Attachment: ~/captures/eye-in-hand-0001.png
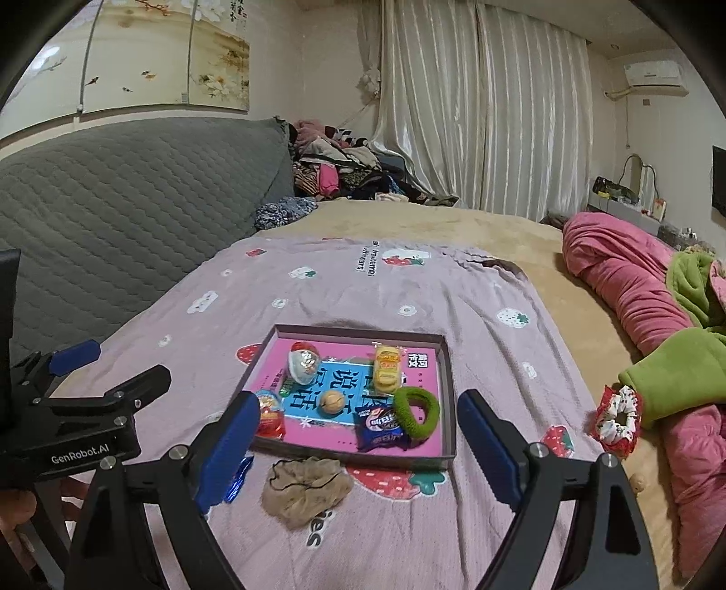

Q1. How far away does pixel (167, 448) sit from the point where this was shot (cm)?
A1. Measured from the camera, pixel (167, 448) is 29.0 cm away.

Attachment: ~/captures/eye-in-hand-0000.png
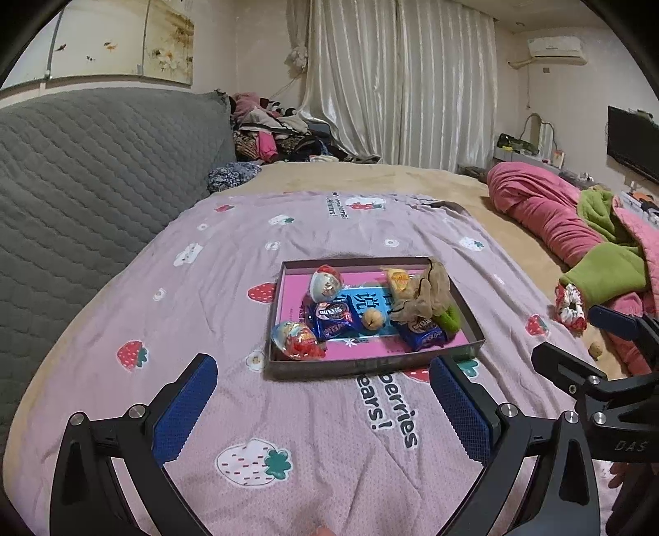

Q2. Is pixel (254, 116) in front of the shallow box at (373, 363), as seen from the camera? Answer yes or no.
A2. no

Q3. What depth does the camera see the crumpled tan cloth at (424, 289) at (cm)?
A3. The crumpled tan cloth at (424, 289) lies at roughly 32.1 cm from the camera.

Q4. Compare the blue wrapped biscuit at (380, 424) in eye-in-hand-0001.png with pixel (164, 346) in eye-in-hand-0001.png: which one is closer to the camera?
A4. Between the blue wrapped biscuit at (380, 424) in eye-in-hand-0001.png and pixel (164, 346) in eye-in-hand-0001.png, the one more in the foreground is the blue wrapped biscuit at (380, 424) in eye-in-hand-0001.png.

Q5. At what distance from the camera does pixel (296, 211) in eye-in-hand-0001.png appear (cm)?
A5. The distance between the lens and pixel (296, 211) in eye-in-hand-0001.png is 125.9 cm.

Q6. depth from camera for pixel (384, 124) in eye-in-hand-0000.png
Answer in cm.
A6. The distance between the lens and pixel (384, 124) in eye-in-hand-0000.png is 219.7 cm.

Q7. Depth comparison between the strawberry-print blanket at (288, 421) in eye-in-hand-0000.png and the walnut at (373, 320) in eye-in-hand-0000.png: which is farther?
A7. Seen from the camera, of the strawberry-print blanket at (288, 421) in eye-in-hand-0000.png and the walnut at (373, 320) in eye-in-hand-0000.png the further one is the walnut.

